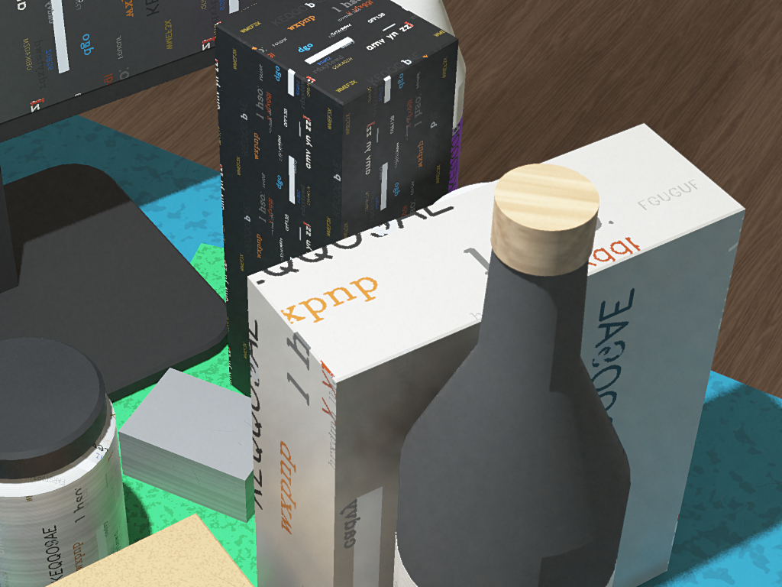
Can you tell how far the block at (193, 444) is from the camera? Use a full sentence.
The range from the camera to the block at (193, 444) is 794 millimeters.
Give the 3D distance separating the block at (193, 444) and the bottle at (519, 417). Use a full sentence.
The actual distance between the block at (193, 444) and the bottle at (519, 417) is close to 289 millimeters.
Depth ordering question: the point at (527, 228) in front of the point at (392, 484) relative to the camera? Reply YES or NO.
YES
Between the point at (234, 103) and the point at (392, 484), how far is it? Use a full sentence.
Measured point to point, the point at (392, 484) and the point at (234, 103) are 197 millimeters apart.
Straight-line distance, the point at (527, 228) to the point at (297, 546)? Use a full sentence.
Between the point at (527, 228) and the point at (297, 546), the distance is 218 millimeters.
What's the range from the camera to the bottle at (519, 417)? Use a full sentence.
Looking through the camera, the bottle at (519, 417) is about 536 millimeters away.
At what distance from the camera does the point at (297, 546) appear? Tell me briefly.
The point at (297, 546) sits 663 millimeters from the camera.
